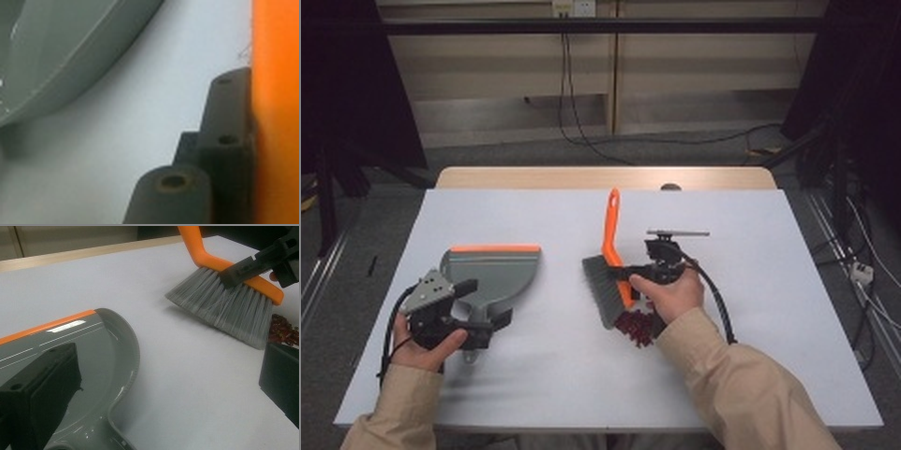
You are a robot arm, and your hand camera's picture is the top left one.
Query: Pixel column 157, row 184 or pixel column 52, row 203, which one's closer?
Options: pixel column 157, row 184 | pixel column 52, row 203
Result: pixel column 157, row 184
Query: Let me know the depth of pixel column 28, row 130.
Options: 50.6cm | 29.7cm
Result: 29.7cm
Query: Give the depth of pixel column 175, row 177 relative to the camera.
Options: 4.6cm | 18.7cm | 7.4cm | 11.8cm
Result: 7.4cm
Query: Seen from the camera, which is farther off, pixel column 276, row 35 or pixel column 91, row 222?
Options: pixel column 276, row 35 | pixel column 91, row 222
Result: pixel column 91, row 222
